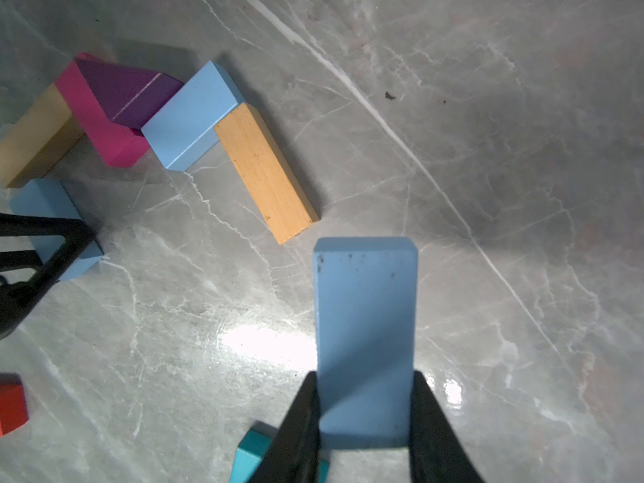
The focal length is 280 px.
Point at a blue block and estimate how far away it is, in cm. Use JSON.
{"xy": [364, 270], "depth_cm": 7.6}
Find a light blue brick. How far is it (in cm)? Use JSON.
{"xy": [43, 198], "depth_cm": 18.4}
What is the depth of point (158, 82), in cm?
15.3
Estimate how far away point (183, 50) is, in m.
0.177
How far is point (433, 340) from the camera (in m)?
0.166
